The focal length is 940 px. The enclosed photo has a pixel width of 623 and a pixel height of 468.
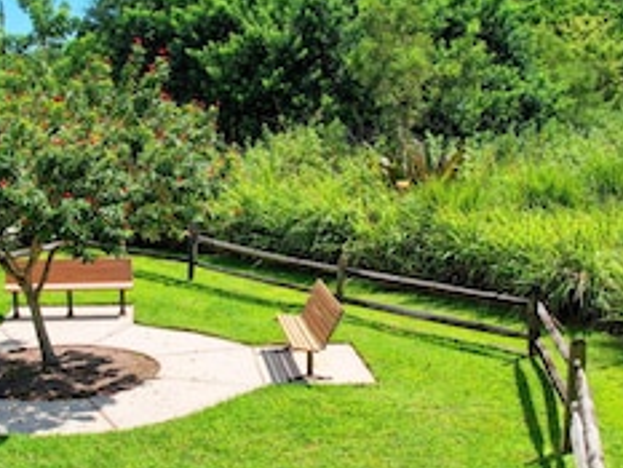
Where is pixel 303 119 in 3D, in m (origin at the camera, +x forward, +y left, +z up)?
(21.63, 0.21, 2.63)

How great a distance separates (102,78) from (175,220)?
1720mm

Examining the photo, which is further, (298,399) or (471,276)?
(471,276)

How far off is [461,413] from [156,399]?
2649mm

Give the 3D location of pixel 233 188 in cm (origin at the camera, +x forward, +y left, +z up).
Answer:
(1533, 128, 74)

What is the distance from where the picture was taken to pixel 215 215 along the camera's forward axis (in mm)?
14871

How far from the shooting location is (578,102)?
25055 mm

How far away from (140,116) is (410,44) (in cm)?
1055

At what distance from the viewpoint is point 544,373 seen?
926 centimetres

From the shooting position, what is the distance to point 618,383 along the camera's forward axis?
915cm

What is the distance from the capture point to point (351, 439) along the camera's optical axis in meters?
7.44

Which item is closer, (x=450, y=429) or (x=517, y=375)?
(x=450, y=429)

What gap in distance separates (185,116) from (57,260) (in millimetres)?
3046

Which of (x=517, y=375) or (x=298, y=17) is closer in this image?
(x=517, y=375)

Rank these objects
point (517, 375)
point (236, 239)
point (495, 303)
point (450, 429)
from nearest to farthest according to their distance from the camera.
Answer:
point (450, 429) → point (517, 375) → point (495, 303) → point (236, 239)

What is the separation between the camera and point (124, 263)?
11.2 metres

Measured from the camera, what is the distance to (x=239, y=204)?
14979 millimetres

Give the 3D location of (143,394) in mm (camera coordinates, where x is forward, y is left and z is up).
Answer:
(8390, 1517, -1438)

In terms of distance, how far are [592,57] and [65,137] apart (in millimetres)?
20741

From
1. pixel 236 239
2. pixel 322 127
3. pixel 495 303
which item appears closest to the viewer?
pixel 495 303

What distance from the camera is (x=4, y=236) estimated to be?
329 inches

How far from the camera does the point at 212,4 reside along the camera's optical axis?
23.1m

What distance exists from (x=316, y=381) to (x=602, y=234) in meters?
4.37
